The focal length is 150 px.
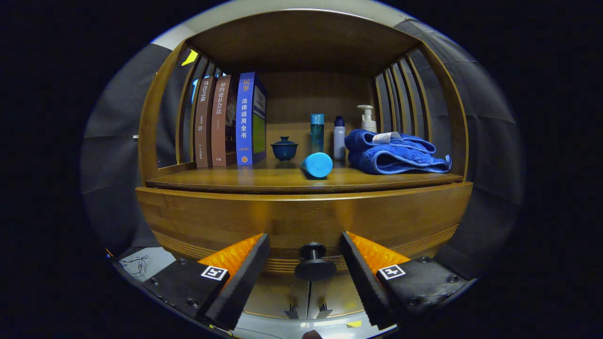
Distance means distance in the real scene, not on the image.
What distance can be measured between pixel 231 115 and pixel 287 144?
0.168m

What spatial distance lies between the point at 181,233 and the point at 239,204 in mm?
111

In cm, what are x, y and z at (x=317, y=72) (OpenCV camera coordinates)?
(4.6, -42.7, 43.1)

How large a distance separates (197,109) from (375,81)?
0.587 metres

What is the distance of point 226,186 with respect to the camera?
14.6cm

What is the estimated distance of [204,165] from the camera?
0.300 m

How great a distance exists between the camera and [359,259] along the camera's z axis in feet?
0.298

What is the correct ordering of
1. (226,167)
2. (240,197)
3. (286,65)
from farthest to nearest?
(286,65) > (226,167) > (240,197)

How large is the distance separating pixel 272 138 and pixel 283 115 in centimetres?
9.8

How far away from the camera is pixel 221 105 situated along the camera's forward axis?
28.5cm

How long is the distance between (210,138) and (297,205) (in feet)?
0.996

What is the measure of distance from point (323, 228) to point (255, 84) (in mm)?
384

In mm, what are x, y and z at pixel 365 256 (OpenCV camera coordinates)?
(45, 69, 94)

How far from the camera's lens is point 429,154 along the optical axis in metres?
0.212

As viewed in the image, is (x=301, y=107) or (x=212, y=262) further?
(x=301, y=107)

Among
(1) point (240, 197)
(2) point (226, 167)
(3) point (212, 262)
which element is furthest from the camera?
(2) point (226, 167)

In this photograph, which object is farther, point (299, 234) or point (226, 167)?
point (226, 167)

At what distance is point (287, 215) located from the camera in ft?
0.429

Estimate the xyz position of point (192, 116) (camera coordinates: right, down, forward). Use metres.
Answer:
(-0.262, -0.161, 0.263)

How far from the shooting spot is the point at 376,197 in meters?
0.130

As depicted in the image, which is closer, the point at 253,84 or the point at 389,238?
the point at 389,238

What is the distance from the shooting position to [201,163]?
0.977 ft

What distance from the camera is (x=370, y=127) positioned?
38.5 cm
